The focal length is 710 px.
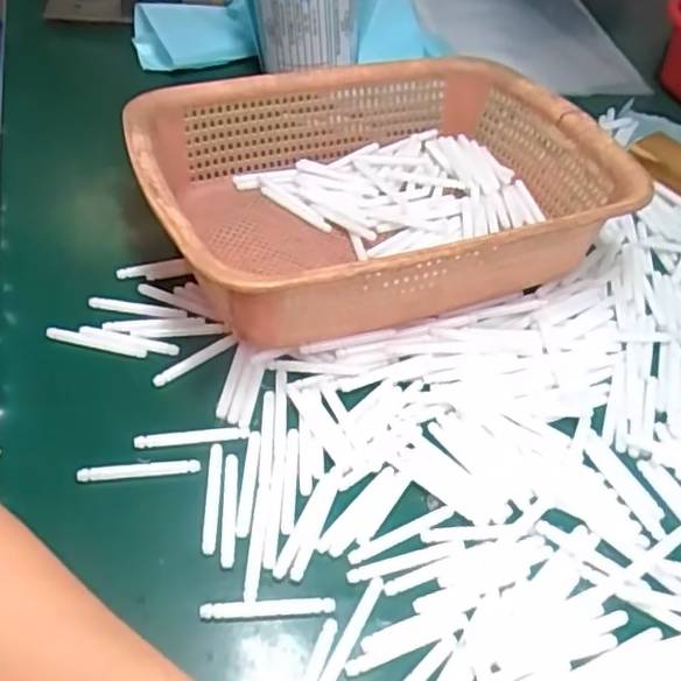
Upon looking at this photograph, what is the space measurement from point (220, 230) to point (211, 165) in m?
0.06

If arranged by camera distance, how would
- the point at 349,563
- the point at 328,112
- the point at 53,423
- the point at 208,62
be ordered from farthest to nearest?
the point at 208,62 → the point at 328,112 → the point at 53,423 → the point at 349,563

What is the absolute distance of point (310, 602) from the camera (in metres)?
0.31

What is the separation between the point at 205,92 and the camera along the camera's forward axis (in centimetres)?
46.4

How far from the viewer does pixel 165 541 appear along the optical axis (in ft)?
1.07

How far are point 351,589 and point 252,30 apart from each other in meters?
0.48

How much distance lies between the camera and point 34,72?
634 millimetres

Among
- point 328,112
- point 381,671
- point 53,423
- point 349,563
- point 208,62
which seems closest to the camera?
point 381,671

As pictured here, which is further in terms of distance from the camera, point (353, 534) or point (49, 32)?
point (49, 32)

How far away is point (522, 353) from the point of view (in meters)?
0.41

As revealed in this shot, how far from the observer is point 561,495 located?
1.162ft

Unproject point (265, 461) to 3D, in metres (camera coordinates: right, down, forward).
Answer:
(-0.038, 0.061, 0.358)

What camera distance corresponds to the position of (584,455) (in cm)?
37.3

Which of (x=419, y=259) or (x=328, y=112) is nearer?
(x=419, y=259)

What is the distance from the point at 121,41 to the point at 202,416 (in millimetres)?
414

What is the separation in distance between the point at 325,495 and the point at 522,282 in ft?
0.60

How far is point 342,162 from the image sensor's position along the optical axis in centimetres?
52.4

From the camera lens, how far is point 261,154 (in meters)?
0.51

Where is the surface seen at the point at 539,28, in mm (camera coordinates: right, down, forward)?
(201, -315, 713)

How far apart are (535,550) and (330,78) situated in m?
0.34

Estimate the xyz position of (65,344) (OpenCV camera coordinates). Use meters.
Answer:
(-0.156, 0.002, 0.401)

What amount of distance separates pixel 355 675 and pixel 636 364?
0.25 m

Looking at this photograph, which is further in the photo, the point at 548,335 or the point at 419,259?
the point at 548,335
